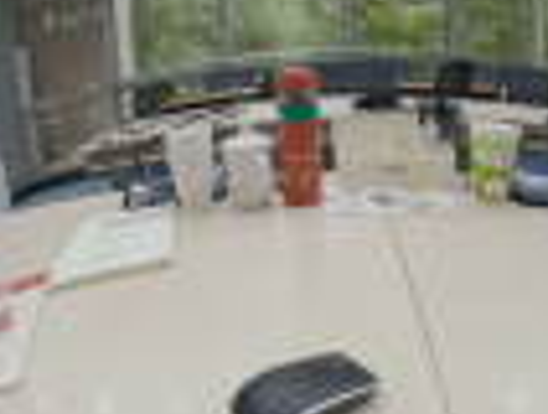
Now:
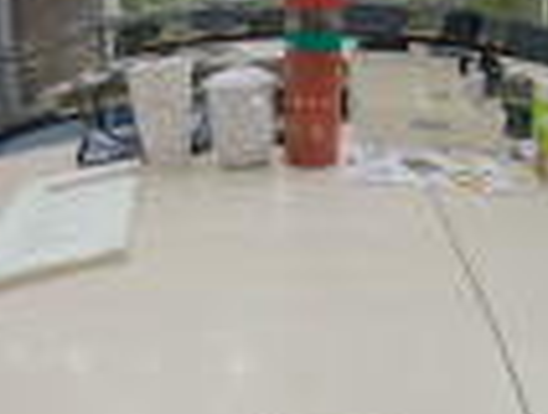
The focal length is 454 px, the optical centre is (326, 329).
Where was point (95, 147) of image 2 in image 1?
[137, 195]
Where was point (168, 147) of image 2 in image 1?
[196, 194]
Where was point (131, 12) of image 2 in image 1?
[145, 74]
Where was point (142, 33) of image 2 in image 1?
[157, 95]
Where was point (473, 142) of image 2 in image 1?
[430, 178]
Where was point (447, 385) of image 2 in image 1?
[373, 320]
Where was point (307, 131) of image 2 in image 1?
[297, 180]
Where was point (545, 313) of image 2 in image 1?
[454, 283]
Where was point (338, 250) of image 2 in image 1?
[314, 255]
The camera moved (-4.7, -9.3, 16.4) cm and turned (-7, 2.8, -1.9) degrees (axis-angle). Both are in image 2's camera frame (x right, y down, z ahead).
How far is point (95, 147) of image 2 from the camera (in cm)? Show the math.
Match in image 1: (137, 195)
Lens distortion: too large to triangulate
Depth: about 55.1 cm
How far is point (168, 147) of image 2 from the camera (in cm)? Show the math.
Match in image 1: (196, 194)
Lens distortion: too large to triangulate
Depth: about 49.2 cm
